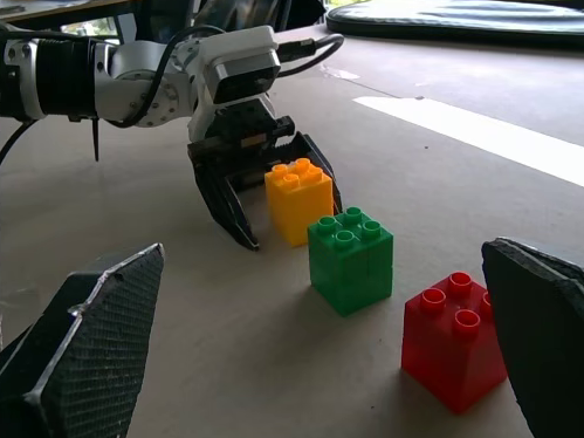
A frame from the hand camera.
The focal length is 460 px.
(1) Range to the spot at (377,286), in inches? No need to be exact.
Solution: 9
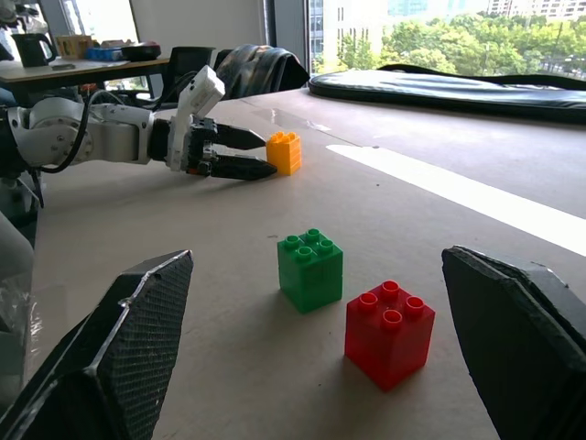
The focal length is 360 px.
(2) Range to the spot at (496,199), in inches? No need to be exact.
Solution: 13
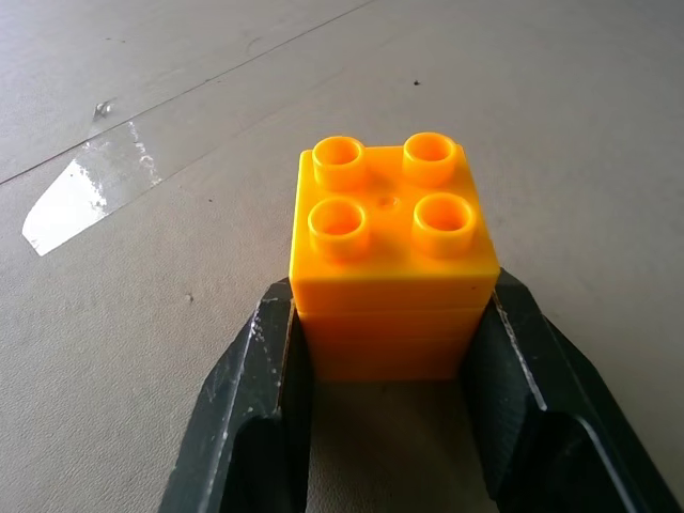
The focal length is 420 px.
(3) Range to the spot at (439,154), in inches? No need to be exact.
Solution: 3
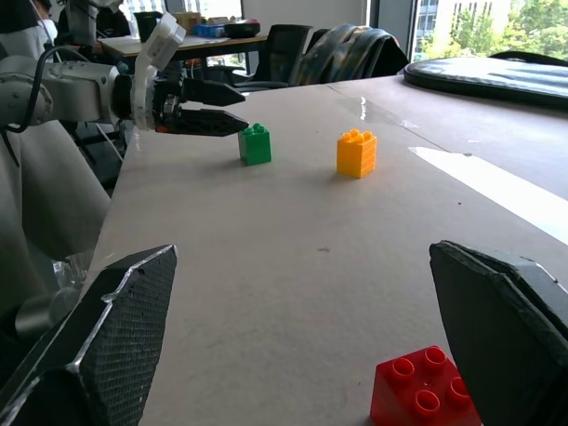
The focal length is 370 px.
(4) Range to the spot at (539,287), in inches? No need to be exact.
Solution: 3
